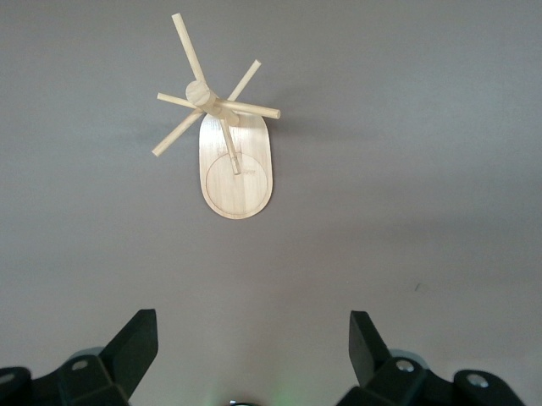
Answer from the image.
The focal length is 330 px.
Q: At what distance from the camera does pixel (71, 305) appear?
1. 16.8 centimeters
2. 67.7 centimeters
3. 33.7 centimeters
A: 2
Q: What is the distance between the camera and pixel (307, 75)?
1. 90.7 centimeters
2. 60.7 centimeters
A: 2
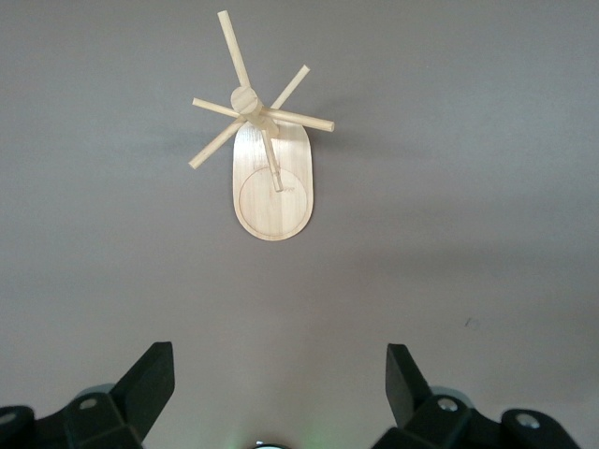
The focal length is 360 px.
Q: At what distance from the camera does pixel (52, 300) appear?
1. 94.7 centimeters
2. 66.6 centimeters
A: 2
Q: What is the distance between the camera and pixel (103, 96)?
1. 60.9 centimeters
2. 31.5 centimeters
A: 1
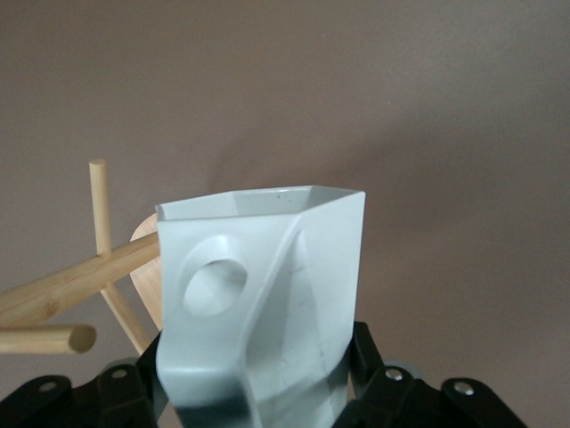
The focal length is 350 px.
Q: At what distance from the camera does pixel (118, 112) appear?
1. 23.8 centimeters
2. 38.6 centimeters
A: 2
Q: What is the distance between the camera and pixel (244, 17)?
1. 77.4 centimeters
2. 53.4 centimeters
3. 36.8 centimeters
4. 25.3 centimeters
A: 3
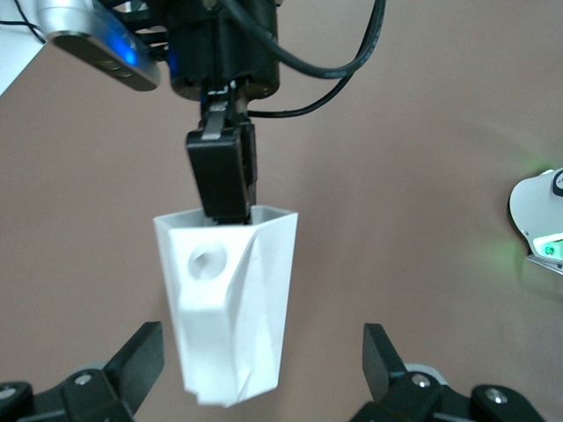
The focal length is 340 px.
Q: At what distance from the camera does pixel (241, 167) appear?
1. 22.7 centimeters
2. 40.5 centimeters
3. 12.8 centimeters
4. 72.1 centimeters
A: 1
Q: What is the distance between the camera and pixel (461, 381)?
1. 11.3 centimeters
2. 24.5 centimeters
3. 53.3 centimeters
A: 3
